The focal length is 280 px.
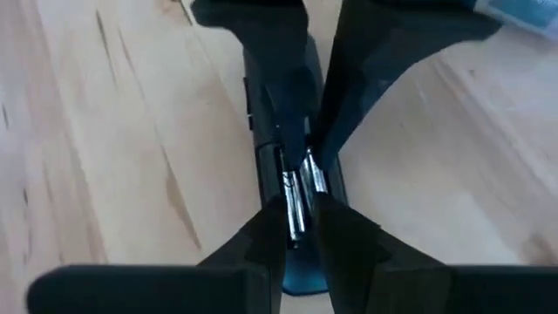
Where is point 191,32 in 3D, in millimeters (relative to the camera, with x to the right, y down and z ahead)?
(-52, -74, 168)

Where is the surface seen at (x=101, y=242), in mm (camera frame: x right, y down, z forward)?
(-83, 39, 132)

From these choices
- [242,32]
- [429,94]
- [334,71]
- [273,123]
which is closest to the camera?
[242,32]

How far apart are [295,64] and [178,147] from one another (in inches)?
3.44

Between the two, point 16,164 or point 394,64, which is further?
point 16,164

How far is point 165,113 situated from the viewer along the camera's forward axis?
0.497 ft

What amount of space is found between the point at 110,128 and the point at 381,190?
14.3 centimetres

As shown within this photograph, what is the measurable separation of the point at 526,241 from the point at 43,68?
267 millimetres

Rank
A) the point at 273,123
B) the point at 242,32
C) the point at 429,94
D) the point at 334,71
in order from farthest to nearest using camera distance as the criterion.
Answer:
the point at 429,94, the point at 273,123, the point at 334,71, the point at 242,32

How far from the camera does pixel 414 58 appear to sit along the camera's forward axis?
0.08m

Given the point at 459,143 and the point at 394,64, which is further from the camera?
the point at 459,143

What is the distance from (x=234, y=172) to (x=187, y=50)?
0.262ft

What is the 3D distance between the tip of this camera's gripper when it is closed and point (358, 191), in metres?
0.04

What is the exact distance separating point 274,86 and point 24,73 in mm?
165

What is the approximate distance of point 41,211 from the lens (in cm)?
13.7

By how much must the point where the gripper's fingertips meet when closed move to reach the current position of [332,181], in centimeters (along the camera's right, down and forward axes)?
(1.3, -0.8, 1.3)

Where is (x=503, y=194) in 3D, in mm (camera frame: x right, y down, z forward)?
(107, 18, 134)

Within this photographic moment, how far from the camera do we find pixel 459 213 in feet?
0.43

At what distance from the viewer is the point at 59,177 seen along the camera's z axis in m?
0.14

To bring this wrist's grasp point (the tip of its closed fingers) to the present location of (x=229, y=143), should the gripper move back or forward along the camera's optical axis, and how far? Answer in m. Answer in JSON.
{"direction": "forward", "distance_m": 0.036}

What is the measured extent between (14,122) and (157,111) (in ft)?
0.26

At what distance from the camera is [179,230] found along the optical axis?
5.23 inches

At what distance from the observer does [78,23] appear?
17.3cm

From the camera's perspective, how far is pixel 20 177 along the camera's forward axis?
143 mm

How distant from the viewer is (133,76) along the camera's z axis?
0.524 ft

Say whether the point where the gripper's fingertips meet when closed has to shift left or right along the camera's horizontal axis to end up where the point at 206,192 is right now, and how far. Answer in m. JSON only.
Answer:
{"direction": "left", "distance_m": 0.046}
